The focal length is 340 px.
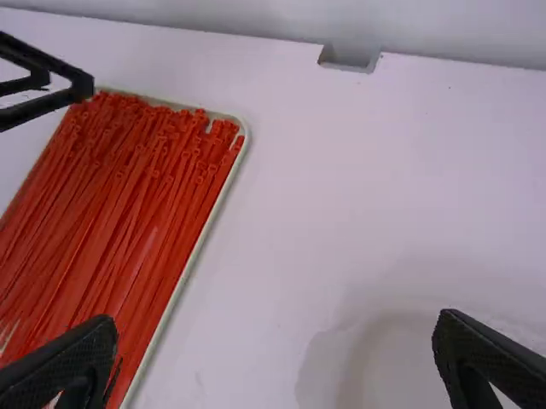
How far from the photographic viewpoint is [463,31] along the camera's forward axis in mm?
331

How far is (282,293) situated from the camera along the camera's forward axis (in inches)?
11.89

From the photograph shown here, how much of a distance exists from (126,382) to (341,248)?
0.749ft

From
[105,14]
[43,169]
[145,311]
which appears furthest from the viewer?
[105,14]

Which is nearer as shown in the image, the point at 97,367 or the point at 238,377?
the point at 97,367

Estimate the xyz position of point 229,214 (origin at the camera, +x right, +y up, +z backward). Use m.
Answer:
(-0.046, -0.006, -0.342)

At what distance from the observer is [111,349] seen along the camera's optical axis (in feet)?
0.305

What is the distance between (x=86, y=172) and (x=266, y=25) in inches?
11.26

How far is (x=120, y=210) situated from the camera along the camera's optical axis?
358 millimetres

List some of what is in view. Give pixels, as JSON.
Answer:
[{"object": "ties", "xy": [128, 204]}]

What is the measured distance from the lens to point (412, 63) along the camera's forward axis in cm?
35.3

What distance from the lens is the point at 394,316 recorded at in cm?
24.9

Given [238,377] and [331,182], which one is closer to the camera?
[238,377]

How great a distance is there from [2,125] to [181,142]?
0.181m

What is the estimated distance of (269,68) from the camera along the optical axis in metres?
0.397

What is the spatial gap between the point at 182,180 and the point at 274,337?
0.184m

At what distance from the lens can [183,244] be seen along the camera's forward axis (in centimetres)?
33.1

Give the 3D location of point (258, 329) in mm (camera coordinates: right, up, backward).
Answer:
(-13, -107, -296)
